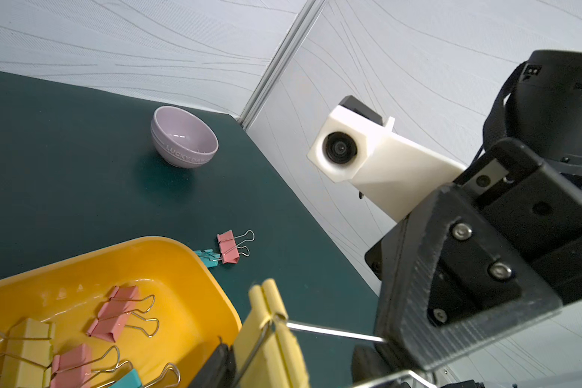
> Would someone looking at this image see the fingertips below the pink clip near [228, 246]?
Yes.
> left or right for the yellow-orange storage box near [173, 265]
Left!
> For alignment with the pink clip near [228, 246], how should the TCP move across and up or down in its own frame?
To center the pink clip near [228, 246] on the tool axis, the gripper moves 4.3 in to the left and 5.5 in down.
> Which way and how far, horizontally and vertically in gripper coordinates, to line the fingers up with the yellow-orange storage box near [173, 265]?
Shift 5.6 in to the left and 3.7 in down.
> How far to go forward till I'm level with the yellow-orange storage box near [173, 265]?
7.1 in.
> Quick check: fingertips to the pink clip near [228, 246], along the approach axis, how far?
Around 11.3 in forward.
